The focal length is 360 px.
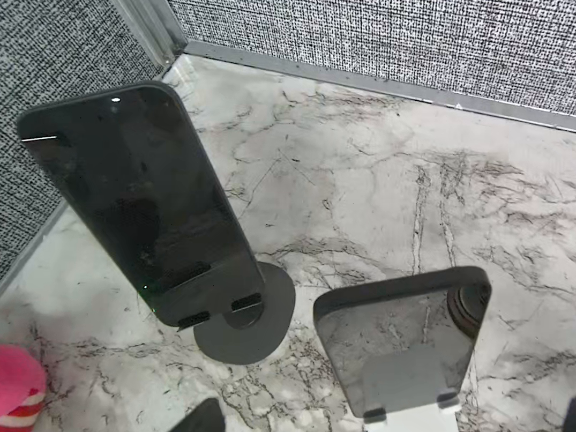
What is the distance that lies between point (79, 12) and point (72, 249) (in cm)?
25.4

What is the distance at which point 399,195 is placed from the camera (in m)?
0.343

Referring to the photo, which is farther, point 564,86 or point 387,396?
point 564,86

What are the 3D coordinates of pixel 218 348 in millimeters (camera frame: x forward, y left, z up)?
(324, 51, -102)

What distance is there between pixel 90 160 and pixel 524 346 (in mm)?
310

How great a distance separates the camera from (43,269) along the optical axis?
0.408 meters

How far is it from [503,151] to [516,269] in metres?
0.124

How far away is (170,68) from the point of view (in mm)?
508

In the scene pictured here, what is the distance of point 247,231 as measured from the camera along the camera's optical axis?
0.369 m

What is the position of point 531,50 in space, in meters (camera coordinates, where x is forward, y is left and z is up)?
(0.327, -0.257, 0.167)

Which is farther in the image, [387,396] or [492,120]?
[492,120]

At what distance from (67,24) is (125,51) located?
74 millimetres

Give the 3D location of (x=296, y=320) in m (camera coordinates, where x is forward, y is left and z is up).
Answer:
(0.317, -0.011, -0.084)

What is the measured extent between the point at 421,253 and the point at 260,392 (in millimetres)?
170

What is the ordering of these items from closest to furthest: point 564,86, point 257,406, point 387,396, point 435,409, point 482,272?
point 482,272, point 387,396, point 435,409, point 257,406, point 564,86

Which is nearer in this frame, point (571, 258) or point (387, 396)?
point (387, 396)

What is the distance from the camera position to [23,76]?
45.6 cm

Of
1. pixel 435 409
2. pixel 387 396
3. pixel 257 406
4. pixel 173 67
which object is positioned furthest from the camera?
pixel 173 67

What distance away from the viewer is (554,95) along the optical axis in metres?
0.345

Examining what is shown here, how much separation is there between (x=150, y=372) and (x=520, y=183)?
1.200 feet

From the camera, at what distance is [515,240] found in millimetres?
290

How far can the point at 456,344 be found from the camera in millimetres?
160

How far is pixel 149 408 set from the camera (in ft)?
1.051
